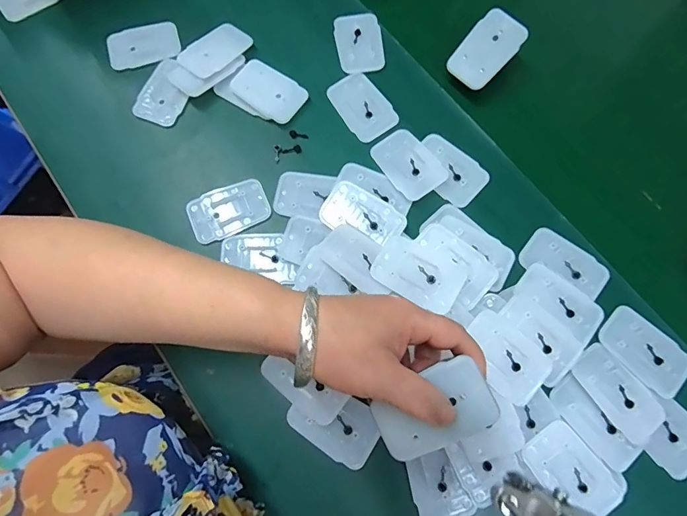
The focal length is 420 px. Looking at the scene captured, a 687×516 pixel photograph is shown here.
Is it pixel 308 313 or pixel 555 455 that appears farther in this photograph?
pixel 555 455

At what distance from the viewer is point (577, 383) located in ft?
1.088

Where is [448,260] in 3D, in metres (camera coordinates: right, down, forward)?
(0.085, 0.002, 0.340)

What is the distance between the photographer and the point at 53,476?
18.2cm

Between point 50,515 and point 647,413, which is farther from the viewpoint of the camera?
point 647,413

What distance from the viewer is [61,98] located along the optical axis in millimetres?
415

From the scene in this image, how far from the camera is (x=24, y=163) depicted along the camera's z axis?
0.630m

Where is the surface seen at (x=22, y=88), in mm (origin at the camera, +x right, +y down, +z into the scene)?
(-319, -168, 420)

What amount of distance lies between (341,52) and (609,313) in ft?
1.109

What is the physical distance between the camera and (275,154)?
1.288ft

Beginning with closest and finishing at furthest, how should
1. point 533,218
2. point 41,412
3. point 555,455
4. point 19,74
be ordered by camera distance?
point 41,412 < point 555,455 < point 533,218 < point 19,74

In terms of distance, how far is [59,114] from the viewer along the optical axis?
0.411 metres

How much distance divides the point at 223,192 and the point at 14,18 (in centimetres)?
29.9

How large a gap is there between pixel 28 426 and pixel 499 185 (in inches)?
14.47

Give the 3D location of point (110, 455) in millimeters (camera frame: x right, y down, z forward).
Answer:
(-113, 96, 206)

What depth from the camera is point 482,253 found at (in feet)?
1.157

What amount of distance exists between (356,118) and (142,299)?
25.4 centimetres

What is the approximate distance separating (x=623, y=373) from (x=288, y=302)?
0.277 m

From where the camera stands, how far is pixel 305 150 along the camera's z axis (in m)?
0.398

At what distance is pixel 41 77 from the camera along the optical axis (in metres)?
0.421

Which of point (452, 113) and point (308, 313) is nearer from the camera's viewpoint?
point (308, 313)

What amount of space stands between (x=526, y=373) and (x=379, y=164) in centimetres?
21.6

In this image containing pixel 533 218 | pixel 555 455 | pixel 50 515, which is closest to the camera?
pixel 50 515
